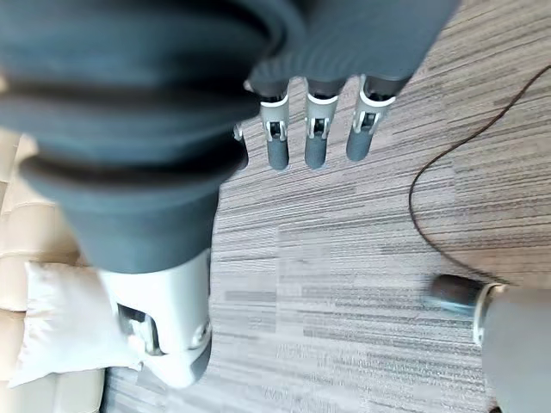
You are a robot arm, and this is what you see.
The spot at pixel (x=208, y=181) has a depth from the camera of 2.4 inches.
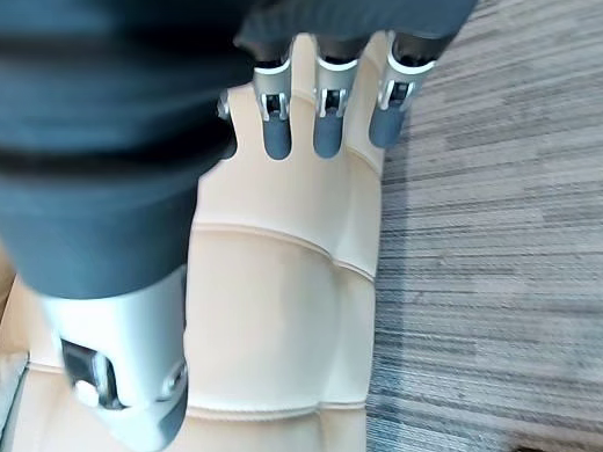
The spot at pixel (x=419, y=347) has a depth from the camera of 25.9 inches.
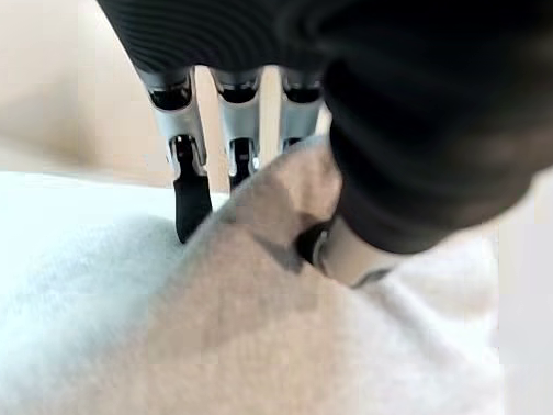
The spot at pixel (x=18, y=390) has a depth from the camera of 4.5 inches.
